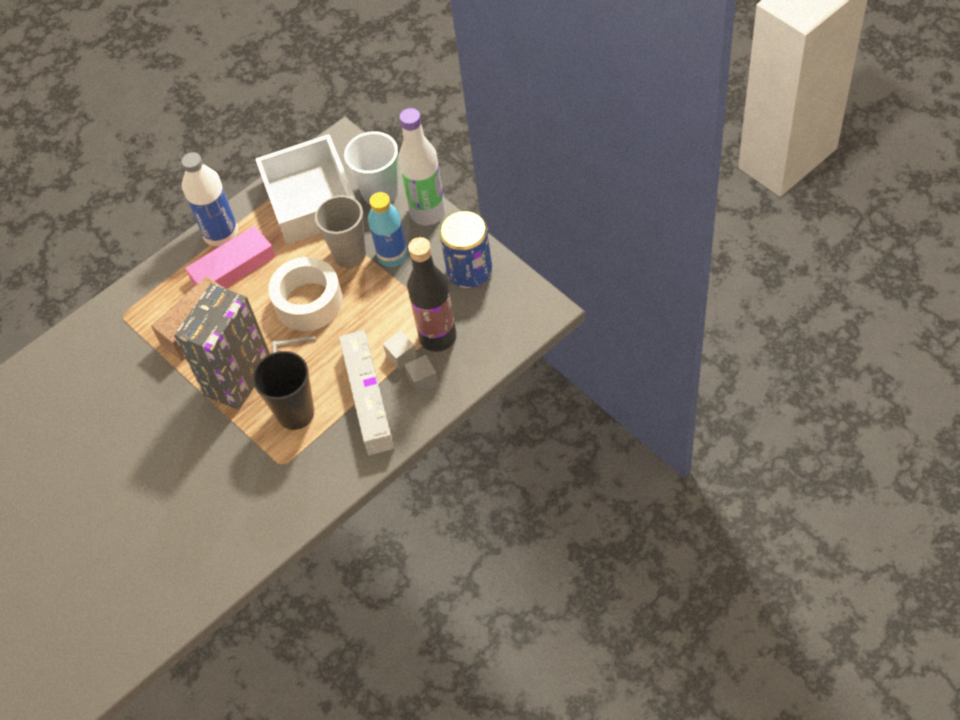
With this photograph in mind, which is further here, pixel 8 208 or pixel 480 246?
pixel 8 208

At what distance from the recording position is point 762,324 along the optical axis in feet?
10.401

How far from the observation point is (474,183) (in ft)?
11.391

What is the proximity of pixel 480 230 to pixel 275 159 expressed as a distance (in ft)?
1.370

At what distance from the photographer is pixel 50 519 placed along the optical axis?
6.564 ft

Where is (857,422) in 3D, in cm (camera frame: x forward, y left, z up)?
(301.2, -83.8, -13.9)

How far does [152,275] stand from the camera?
222.7 centimetres

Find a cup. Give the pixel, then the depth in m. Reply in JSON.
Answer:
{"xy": [342, 229], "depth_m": 2.197}

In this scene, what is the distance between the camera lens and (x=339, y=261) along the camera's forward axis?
2.186 metres

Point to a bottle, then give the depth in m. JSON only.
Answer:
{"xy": [387, 231], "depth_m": 2.117}

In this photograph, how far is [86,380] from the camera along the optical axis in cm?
212.7

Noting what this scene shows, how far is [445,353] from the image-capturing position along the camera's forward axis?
6.877 feet

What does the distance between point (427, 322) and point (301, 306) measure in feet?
0.704

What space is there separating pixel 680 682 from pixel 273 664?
84.0 cm

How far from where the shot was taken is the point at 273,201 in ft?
7.258

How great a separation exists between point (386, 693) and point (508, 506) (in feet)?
1.590

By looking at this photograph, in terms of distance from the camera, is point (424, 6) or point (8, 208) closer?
point (8, 208)

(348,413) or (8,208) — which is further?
(8,208)

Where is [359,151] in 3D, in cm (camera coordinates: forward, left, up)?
(223.2, 19.8, 34.3)
